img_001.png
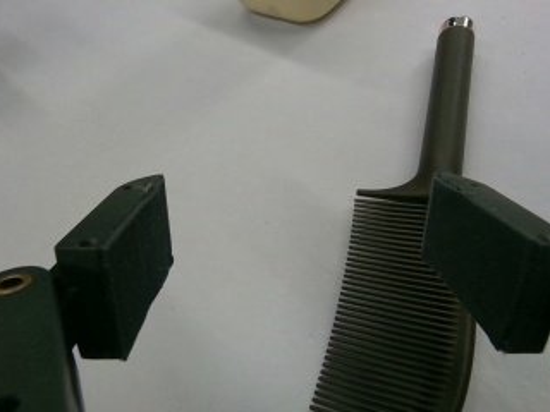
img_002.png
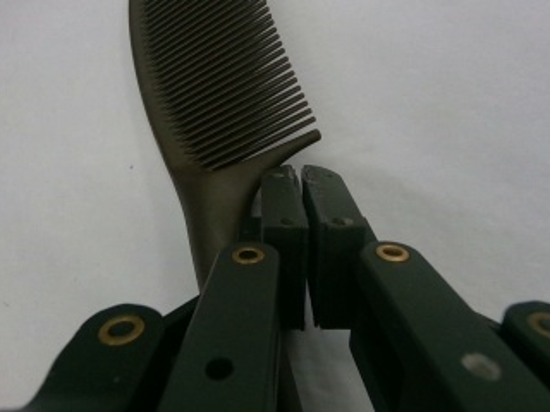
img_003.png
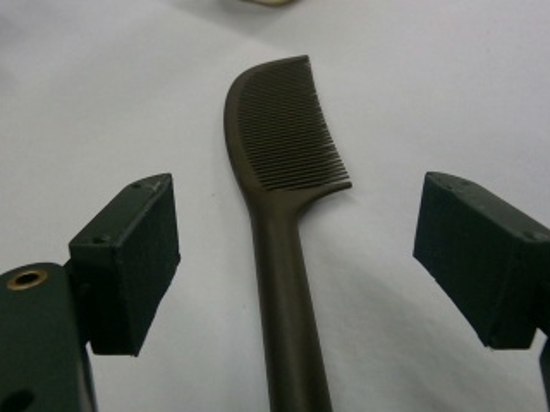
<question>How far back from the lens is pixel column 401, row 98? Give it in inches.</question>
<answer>Approx. 7.4in.</answer>
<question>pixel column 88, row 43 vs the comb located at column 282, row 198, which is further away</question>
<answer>Pixel column 88, row 43.</answer>
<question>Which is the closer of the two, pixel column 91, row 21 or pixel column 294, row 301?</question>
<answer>Pixel column 294, row 301.</answer>
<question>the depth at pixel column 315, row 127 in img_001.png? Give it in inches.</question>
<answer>Approx. 8.4in.</answer>
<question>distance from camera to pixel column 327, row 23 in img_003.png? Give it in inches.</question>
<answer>Approx. 9.4in.</answer>
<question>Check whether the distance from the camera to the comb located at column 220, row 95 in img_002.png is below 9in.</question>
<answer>Yes.</answer>
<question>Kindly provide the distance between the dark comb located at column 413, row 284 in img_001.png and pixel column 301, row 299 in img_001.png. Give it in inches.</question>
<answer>Approx. 1.8in.</answer>
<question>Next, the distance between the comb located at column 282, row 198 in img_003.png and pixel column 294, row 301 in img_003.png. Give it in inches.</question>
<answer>Approx. 1.7in.</answer>
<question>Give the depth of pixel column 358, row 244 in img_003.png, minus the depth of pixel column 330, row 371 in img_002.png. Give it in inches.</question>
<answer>2.0in.</answer>
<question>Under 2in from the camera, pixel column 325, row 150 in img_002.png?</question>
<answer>No.</answer>
